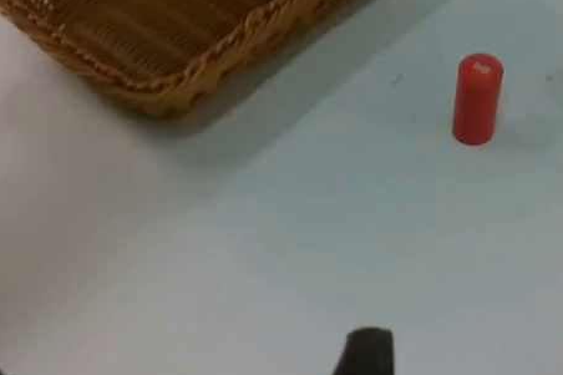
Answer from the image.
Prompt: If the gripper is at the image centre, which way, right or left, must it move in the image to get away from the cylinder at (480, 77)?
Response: left

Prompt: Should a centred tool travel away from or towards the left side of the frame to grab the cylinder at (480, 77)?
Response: away from

